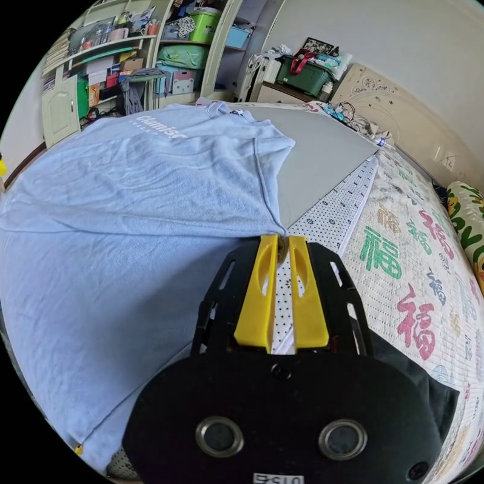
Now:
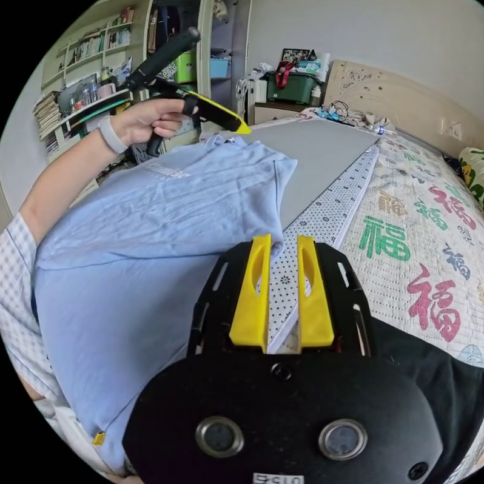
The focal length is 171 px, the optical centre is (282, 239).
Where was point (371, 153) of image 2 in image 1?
[372, 162]
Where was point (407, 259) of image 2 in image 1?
[399, 277]
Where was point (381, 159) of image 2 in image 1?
[380, 171]
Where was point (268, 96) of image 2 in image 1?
[278, 78]
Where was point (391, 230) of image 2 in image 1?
[387, 246]
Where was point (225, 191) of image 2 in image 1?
[224, 165]
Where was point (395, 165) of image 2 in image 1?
[391, 180]
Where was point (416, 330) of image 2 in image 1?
[401, 347]
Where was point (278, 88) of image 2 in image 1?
[290, 73]
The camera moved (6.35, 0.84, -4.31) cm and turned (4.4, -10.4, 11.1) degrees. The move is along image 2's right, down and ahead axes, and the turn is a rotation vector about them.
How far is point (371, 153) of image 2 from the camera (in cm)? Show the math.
Same point in image 1: (372, 162)
Lens distortion: too large to triangulate
Depth ≈ 81.0 cm
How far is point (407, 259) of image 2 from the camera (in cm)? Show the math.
Same point in image 1: (399, 277)
Lens distortion: too large to triangulate
Depth ≈ 32.5 cm
